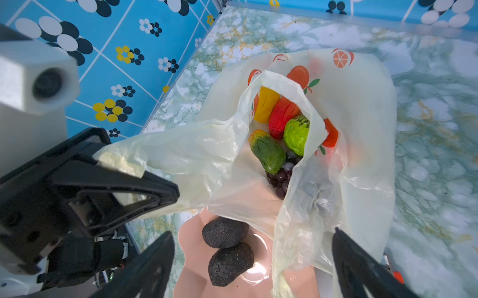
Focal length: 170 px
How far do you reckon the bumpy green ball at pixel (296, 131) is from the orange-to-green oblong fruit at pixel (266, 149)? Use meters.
0.059
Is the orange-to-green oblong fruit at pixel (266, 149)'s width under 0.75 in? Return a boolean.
False
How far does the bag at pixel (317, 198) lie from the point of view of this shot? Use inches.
9.6
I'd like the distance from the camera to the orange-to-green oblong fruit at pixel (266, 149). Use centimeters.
28.7
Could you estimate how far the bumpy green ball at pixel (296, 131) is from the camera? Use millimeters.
288
